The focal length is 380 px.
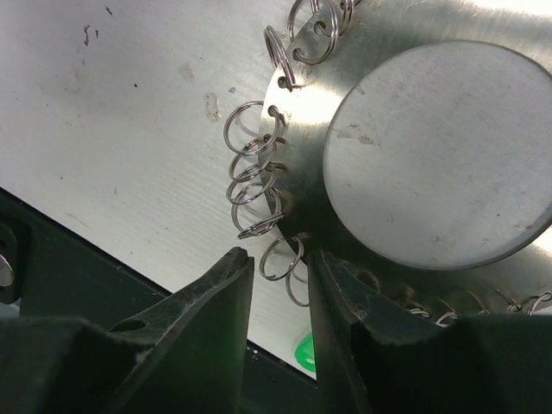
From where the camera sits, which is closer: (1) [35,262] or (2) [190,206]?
(2) [190,206]

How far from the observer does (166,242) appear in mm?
196

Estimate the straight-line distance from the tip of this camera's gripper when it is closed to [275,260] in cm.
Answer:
3.0

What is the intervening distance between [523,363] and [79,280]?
0.24m

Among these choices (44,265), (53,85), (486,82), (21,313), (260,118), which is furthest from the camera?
(21,313)

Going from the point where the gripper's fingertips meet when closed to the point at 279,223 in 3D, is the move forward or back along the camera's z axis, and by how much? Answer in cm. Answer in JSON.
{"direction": "forward", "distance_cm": 1.9}

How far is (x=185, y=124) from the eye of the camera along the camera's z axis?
16.3cm

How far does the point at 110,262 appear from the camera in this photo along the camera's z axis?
0.21 metres

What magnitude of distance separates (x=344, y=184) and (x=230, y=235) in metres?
0.06

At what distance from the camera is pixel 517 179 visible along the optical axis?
0.13m

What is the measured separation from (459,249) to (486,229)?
0.043 feet

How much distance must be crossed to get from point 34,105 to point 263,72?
121 mm

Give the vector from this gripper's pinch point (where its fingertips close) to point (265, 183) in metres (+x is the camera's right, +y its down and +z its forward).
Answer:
(-0.006, -0.028, 0.012)

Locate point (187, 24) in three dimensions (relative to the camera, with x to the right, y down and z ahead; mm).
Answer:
(-34, -70, 144)

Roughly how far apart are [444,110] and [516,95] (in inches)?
0.87

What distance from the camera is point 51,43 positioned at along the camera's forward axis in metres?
0.17

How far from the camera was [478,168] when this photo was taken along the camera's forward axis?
0.435 ft

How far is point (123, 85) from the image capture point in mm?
164

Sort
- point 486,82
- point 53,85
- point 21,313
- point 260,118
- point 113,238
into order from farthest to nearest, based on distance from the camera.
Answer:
1. point 21,313
2. point 113,238
3. point 53,85
4. point 260,118
5. point 486,82

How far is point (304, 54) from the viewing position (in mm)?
134

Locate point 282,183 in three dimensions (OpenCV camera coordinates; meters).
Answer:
(0.003, -0.010, 0.159)

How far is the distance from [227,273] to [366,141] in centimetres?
7.3

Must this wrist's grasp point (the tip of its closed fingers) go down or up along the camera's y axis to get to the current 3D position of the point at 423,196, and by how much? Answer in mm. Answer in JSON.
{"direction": "up", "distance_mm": 22}

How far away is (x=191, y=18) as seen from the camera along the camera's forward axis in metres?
0.14

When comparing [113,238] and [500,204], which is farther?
[113,238]

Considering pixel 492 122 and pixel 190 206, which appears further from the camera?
pixel 190 206

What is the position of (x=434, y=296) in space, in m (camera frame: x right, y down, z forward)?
(0.068, 0.038, 0.158)
